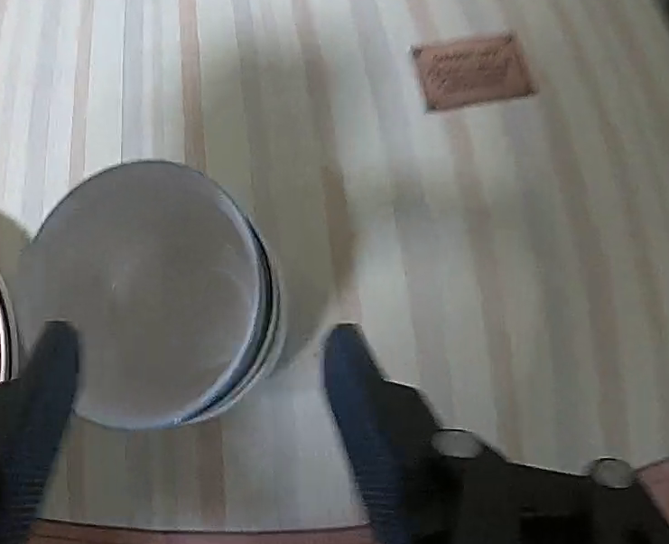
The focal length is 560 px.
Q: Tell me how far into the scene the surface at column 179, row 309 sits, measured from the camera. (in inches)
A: 8.4
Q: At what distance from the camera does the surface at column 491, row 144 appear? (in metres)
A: 0.314
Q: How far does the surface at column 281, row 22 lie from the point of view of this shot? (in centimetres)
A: 34.5
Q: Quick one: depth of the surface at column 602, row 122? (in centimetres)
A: 31.0
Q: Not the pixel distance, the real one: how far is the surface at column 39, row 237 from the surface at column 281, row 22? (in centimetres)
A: 21.9
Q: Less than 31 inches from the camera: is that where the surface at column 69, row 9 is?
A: Yes.
